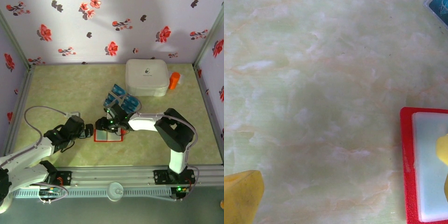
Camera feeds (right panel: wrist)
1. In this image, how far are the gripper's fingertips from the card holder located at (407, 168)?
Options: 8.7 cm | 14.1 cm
8.7 cm
